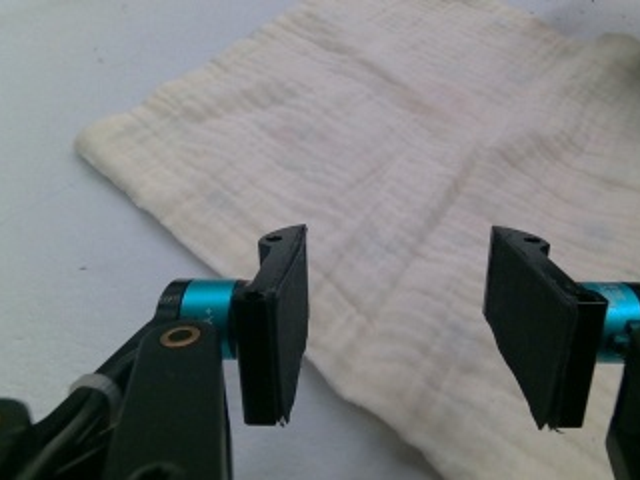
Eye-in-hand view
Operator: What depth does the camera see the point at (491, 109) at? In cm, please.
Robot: 23.6
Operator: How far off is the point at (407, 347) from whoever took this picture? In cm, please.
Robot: 15.1
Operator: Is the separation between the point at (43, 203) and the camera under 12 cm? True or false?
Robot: false
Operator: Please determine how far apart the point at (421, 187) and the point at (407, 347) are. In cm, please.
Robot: 7.9
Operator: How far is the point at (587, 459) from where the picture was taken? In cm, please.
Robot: 13.0
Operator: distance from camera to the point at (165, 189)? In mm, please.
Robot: 192
